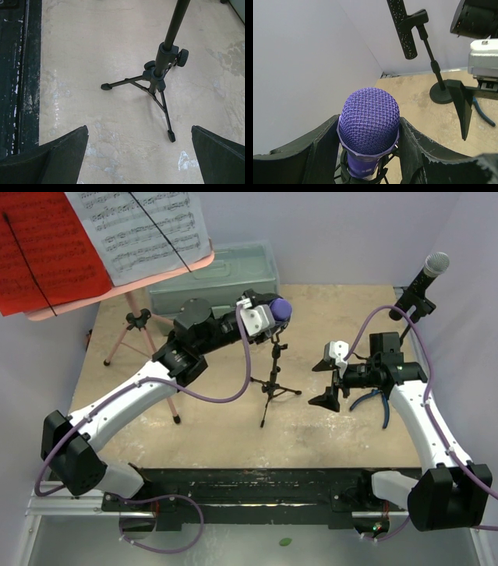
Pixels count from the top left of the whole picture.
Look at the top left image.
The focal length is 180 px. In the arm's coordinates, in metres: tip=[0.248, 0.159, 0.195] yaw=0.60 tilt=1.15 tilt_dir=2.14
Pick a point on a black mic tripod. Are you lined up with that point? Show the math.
Black mic tripod: pixel (158, 74)
Going straight down, the gripper lands at: (132, 149)
Gap right in the picture ≈ 0.033 m
Gap up in the picture ≈ 0.096 m
Picture right, in the arm's axes = (cos(yaw), sin(yaw)) = (cos(0.60), sin(0.60)) = (0.825, 0.565)
Picture up, in the arm's axes = (-sin(yaw), cos(yaw)) = (-0.565, 0.825)
Move = gap right * picture right + gap up * picture up = 0.033 * (0.825, 0.565) + 0.096 * (-0.565, 0.825) = (-0.027, 0.098) m
Target = tip + move = (0.248, 0.159) + (-0.027, 0.098) = (0.221, 0.257) m
Length of the move = sqrt((-0.027)^2 + 0.098^2) = 0.102 m
Lined up (within 0.02 m)? 0.102 >= 0.02, so no
